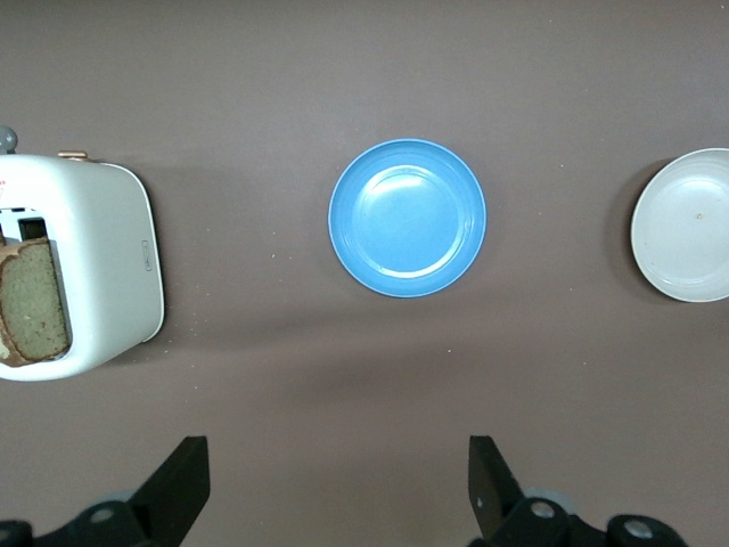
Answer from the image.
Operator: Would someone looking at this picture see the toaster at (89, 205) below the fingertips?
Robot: no
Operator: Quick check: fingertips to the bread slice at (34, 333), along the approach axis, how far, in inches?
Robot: 8.9
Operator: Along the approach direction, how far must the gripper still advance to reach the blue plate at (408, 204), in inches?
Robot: 16.4
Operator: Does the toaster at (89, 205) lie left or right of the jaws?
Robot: left
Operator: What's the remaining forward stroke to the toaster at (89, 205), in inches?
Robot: 11.1
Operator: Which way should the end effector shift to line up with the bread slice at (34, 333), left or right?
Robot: left
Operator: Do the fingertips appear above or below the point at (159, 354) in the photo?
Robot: below
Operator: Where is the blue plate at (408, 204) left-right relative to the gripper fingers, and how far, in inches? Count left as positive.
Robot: -2.4
